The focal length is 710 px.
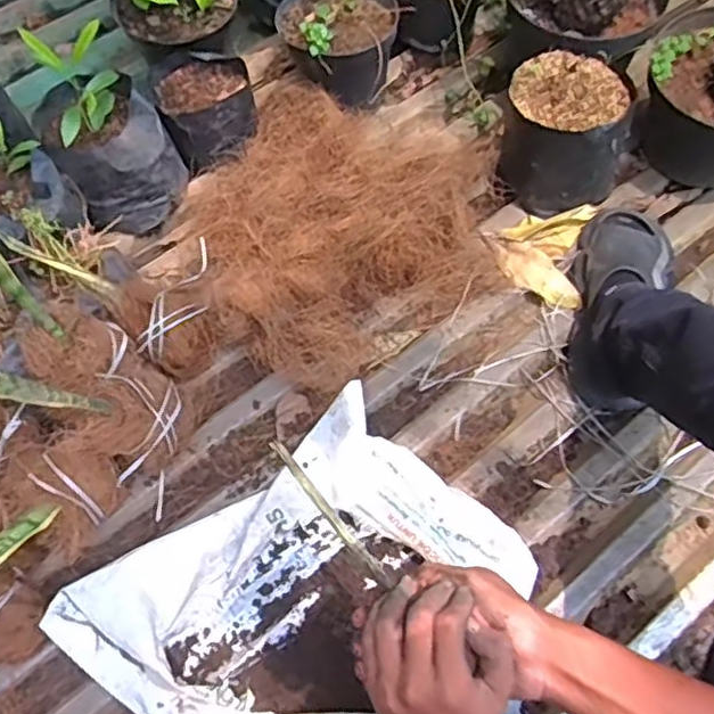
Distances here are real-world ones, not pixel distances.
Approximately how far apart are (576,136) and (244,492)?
0.58 m

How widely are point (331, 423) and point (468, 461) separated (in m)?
0.17

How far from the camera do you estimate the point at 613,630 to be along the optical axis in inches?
29.28

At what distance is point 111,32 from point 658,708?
3.778 ft

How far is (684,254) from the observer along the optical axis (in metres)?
0.95

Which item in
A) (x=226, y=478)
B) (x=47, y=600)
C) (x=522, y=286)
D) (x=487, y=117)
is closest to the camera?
(x=47, y=600)

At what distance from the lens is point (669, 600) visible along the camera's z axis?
75.0cm

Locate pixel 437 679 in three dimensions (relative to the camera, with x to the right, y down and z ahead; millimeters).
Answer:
(49, 195, 424)

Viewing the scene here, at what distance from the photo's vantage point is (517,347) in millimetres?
890

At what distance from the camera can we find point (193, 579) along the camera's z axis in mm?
743

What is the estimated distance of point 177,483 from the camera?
32.27 inches

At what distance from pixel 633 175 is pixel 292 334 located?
1.820 feet

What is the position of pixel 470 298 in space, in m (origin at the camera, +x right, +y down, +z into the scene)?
(0.146, -0.075, 0.906)

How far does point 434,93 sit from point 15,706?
0.96m

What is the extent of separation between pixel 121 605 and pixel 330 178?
560 millimetres

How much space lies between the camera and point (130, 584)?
2.393 ft

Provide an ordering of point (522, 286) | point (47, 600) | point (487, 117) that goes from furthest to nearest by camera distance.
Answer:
point (487, 117) → point (522, 286) → point (47, 600)

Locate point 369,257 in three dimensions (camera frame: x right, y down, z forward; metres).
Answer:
(0.016, -0.125, 0.897)

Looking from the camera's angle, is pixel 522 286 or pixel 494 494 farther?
pixel 522 286

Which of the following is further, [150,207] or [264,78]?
[264,78]

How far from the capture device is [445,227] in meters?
0.91

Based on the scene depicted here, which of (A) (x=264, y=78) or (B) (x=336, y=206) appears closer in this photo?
(B) (x=336, y=206)

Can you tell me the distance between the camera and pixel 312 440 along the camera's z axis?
0.81 m
